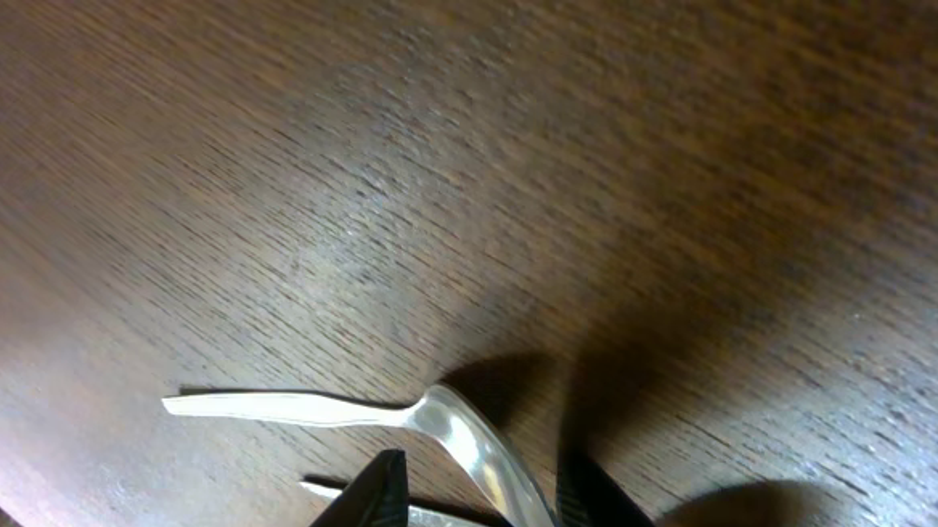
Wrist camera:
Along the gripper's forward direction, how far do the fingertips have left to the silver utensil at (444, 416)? About 0.013 meters.
